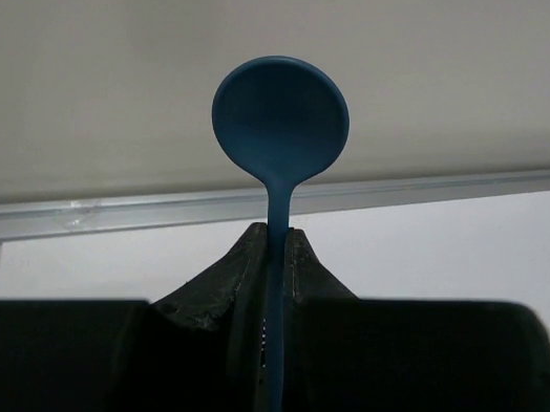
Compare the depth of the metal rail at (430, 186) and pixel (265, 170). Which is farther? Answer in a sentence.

The metal rail at (430, 186) is farther.

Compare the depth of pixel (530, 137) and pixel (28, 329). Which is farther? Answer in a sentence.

Pixel (530, 137) is farther.

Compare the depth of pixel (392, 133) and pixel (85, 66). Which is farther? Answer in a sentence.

Pixel (392, 133) is farther.

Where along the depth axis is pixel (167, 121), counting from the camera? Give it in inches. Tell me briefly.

Close to 14.8 inches.

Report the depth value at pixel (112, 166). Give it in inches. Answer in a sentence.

It's roughly 16.0 inches from the lens.

